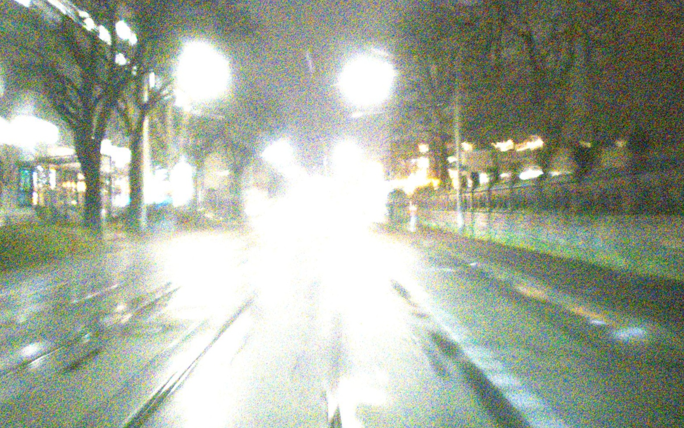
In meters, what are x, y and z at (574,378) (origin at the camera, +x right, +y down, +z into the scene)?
(2.16, 1.45, 6.59)

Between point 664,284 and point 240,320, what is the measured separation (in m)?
7.55

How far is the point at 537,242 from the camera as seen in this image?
880 inches

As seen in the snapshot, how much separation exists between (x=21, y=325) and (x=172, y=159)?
104 feet

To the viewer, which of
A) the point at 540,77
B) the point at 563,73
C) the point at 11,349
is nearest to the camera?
the point at 11,349

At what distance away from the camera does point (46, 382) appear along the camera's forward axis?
6.13m

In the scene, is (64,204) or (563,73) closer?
(563,73)

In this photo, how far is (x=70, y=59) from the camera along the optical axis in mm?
28925

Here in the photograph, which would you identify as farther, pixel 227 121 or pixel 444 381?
pixel 227 121

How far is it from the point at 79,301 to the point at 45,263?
32.5 ft

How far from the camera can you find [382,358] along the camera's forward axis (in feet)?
23.5

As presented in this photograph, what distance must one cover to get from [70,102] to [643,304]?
22.6 m

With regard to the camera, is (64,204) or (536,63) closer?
(536,63)

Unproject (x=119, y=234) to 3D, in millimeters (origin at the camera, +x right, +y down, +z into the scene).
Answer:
(-10443, 901, 33503)

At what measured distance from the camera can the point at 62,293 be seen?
41.9 feet

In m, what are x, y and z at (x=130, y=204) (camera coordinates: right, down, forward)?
(-10.04, -0.43, 33.82)

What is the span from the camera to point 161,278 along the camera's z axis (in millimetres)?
15154

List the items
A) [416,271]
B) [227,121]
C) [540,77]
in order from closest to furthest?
[416,271] → [540,77] → [227,121]

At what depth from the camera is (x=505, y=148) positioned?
42868 millimetres

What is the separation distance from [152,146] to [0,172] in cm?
1426

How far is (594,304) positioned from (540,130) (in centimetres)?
1911

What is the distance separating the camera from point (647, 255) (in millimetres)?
14887

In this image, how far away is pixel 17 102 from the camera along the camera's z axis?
47172 mm
